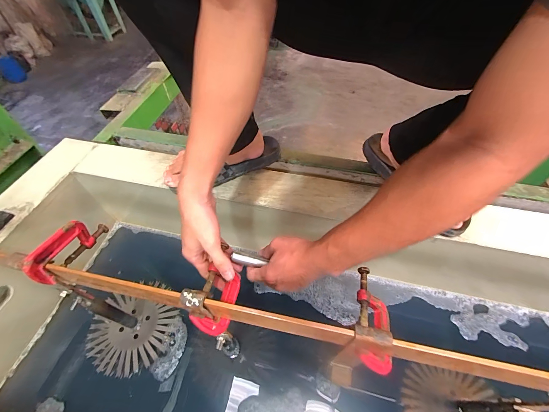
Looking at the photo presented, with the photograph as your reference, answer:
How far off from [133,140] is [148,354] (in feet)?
1.746

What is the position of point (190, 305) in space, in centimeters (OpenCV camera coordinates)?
(-10.2, 12.1, 30.8)

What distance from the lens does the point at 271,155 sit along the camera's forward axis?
592 mm

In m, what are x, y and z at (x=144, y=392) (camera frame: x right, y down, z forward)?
(-0.274, 0.390, 0.534)

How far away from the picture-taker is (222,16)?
262mm

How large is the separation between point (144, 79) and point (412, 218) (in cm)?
95.3

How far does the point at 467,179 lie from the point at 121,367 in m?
0.721

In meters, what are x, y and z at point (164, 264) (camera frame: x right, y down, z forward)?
(-0.335, 0.179, 0.773)

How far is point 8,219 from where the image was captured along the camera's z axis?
521mm

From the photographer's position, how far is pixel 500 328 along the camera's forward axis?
0.598 metres

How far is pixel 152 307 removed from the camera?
638 mm

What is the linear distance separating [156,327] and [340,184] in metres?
0.545

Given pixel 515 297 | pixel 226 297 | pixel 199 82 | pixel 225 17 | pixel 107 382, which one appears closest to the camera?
pixel 225 17

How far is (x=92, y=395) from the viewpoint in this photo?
21.02 inches

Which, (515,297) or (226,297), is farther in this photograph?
(515,297)

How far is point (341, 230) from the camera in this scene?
1.013 feet

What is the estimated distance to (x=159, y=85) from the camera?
850 mm

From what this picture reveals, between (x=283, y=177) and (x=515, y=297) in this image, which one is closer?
(x=283, y=177)

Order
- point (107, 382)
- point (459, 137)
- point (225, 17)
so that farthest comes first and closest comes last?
1. point (107, 382)
2. point (225, 17)
3. point (459, 137)

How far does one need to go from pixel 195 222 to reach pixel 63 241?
0.202 metres

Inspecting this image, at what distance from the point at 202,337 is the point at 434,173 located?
0.633 m

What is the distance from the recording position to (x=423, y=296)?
2.121ft

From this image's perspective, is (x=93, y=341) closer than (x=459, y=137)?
No
